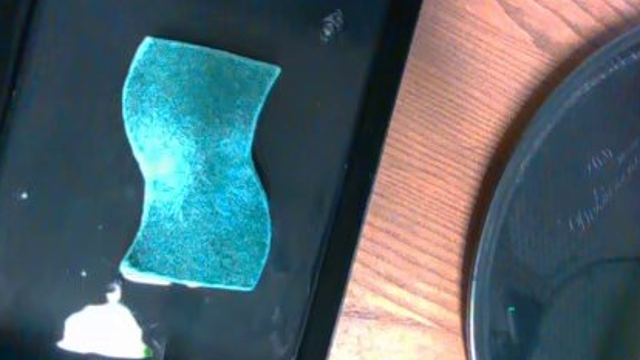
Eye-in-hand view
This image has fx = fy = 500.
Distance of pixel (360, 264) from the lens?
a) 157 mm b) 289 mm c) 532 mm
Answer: b
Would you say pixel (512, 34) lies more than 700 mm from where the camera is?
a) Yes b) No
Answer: b
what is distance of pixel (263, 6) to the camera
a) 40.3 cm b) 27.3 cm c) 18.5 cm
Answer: b
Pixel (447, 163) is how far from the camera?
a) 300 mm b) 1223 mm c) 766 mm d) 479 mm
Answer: a
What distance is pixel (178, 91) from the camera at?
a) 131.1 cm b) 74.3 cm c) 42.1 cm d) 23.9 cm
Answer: d
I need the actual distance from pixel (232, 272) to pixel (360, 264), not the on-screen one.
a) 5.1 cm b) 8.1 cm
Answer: b
